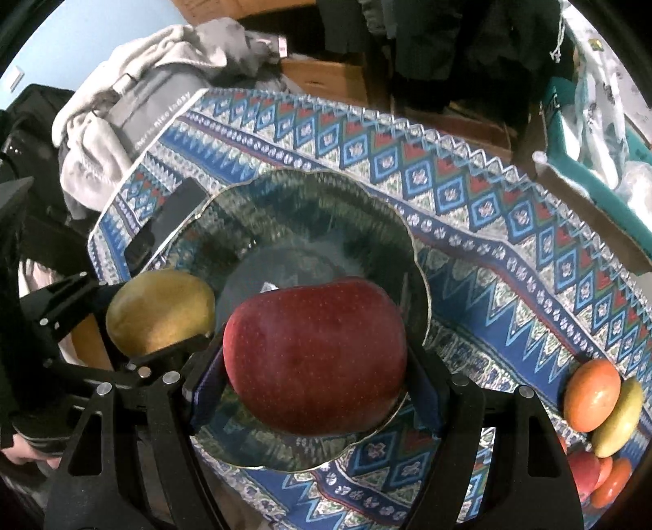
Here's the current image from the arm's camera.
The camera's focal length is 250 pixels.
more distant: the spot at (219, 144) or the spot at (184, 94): The spot at (184, 94).
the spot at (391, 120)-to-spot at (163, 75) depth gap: 9cm.
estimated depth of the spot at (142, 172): 36cm.
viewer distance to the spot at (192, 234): 26cm.
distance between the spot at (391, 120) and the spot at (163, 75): 45cm.
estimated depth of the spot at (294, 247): 24cm.
